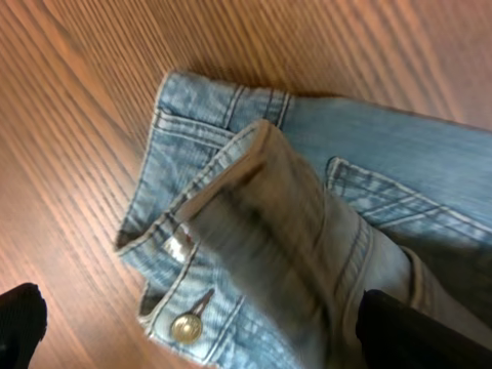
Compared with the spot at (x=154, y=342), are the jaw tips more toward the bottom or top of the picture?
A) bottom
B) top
B) top

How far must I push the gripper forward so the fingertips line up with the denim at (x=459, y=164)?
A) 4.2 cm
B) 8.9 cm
B) 8.9 cm

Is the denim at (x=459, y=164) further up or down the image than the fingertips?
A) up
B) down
A) up

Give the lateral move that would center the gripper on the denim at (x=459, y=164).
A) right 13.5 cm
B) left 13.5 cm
A) right 13.5 cm

